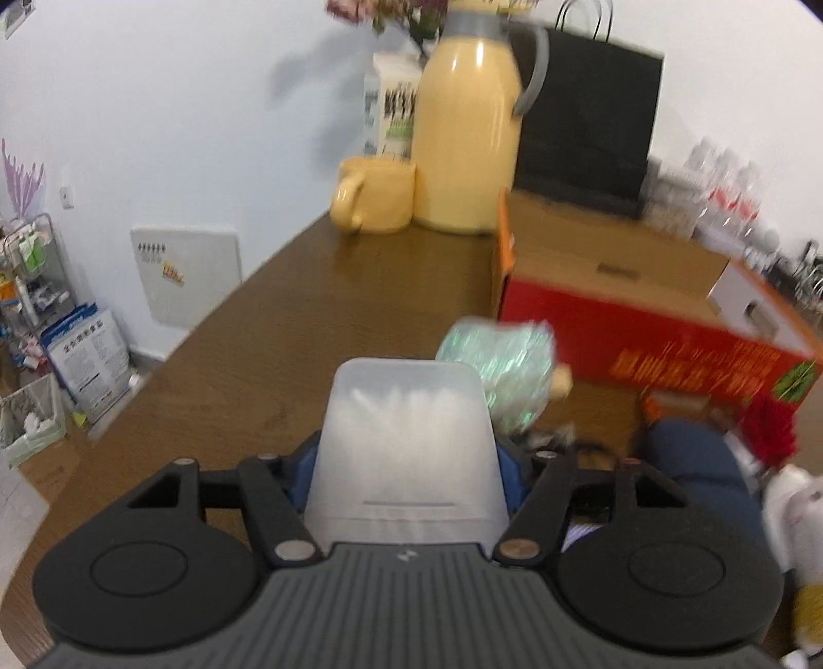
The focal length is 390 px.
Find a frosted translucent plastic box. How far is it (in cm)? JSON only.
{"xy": [407, 443], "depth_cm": 11.9}
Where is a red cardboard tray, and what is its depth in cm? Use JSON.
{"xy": [643, 340], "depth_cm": 21.9}
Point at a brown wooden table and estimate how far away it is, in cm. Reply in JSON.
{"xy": [288, 361], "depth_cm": 25.7}
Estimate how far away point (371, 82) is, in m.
0.46
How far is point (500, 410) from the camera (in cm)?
19.0
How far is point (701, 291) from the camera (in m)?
0.40
